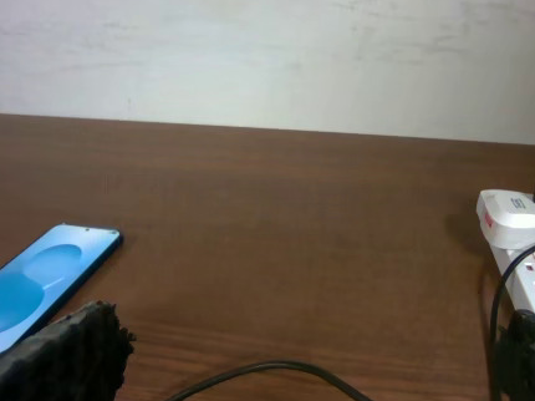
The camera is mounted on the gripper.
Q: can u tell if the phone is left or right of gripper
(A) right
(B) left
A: B
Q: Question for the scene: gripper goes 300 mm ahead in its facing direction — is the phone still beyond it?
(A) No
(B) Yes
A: A
